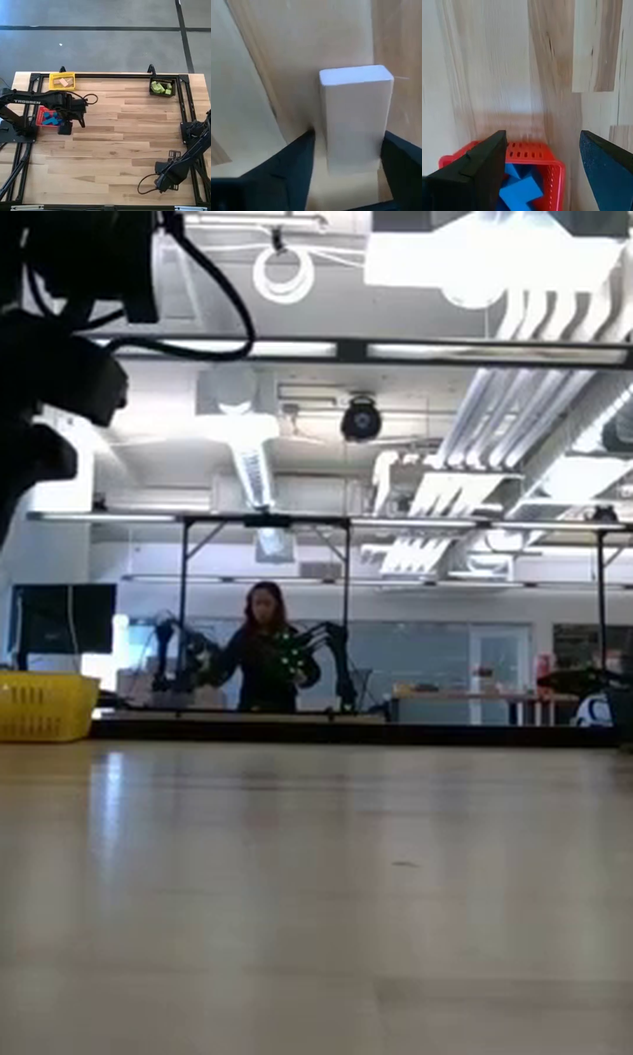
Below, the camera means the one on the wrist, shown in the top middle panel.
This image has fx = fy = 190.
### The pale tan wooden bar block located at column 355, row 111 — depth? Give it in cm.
It's 8.2 cm away.

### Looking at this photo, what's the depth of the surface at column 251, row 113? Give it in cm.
The depth is 9.7 cm.

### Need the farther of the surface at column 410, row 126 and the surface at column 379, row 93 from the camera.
It would be the surface at column 410, row 126.

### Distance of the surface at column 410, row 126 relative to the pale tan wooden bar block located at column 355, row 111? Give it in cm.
Straight line: 4.9 cm.

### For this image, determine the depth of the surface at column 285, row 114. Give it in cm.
The surface at column 285, row 114 sits about 9.9 cm away.

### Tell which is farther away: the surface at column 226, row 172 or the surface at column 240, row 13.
My answer is the surface at column 226, row 172.

